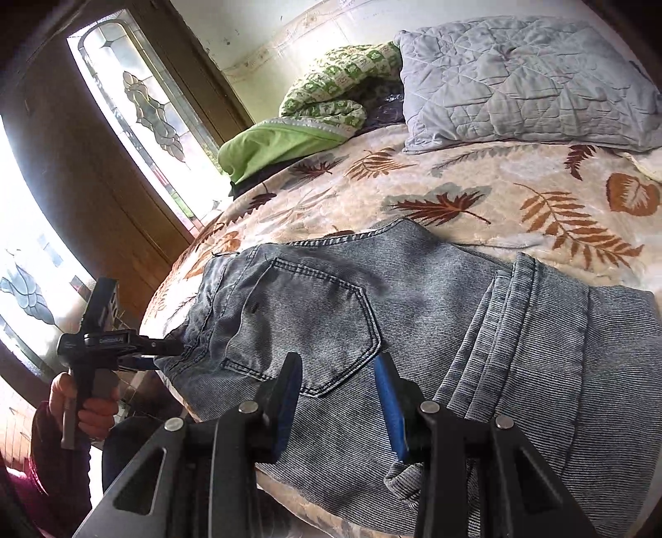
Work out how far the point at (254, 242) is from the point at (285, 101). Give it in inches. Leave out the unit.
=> 17.4
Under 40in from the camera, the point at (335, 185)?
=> yes
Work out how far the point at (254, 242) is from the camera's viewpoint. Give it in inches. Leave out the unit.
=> 16.8
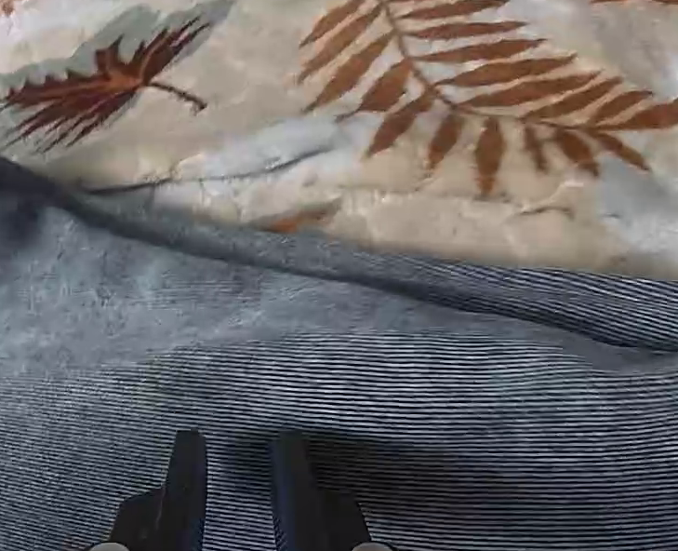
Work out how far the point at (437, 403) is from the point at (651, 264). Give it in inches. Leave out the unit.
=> 3.3
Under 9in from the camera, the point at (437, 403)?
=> yes
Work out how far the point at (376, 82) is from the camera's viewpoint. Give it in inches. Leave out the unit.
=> 8.5
